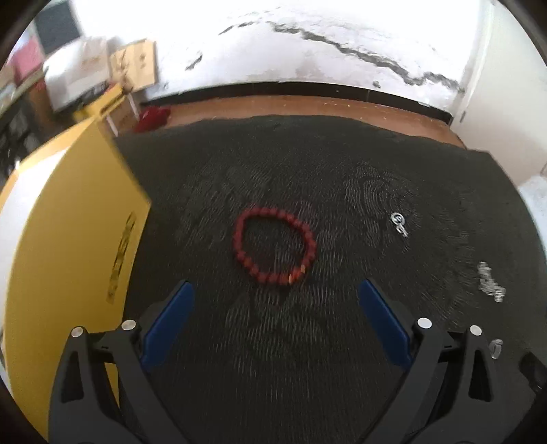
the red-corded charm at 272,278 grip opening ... 6 centimetres
